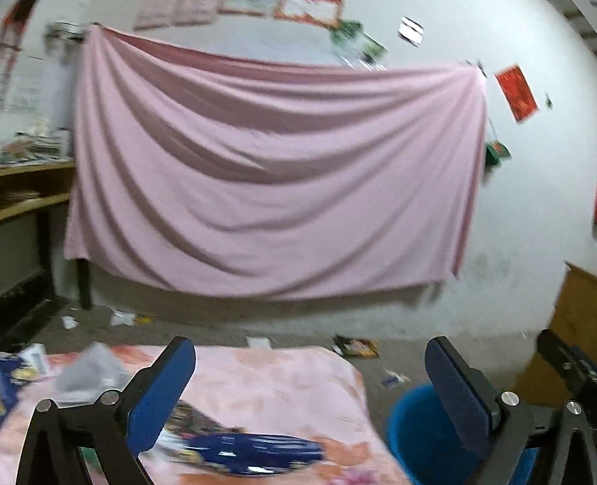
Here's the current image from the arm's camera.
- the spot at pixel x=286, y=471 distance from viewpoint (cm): 18.3
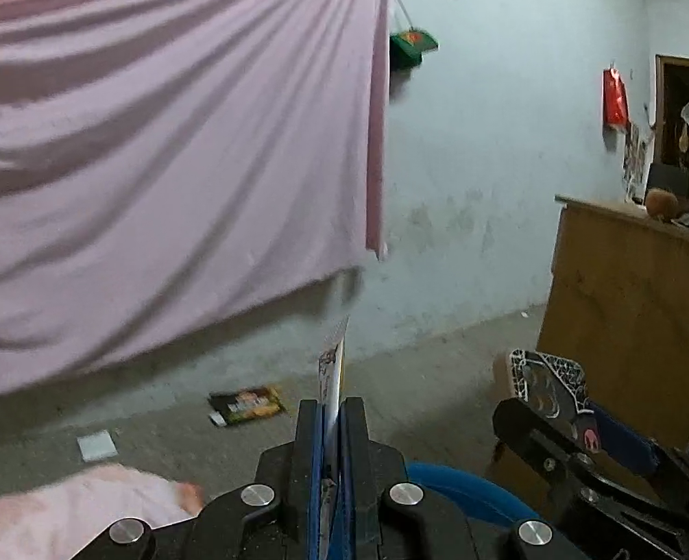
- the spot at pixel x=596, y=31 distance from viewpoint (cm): 188.2
